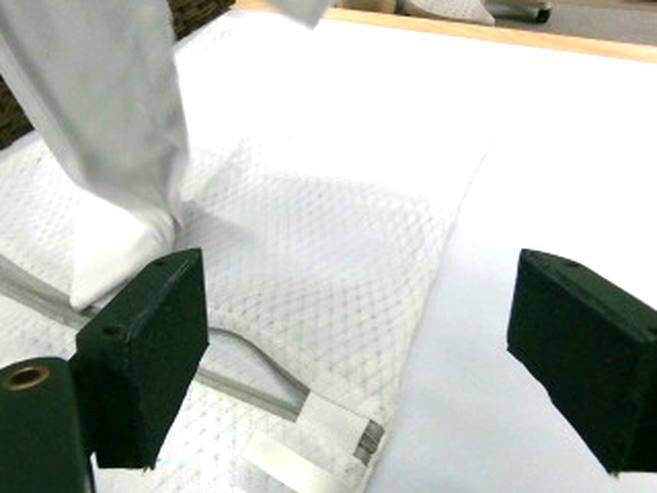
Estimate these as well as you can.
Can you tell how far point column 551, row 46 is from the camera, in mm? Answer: 406 millimeters
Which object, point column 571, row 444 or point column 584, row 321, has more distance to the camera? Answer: point column 571, row 444
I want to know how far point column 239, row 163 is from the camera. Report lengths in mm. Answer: 271 millimeters
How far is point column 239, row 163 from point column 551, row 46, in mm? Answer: 318 millimeters
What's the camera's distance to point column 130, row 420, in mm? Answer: 67 millimeters
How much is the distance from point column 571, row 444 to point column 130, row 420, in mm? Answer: 153 millimeters
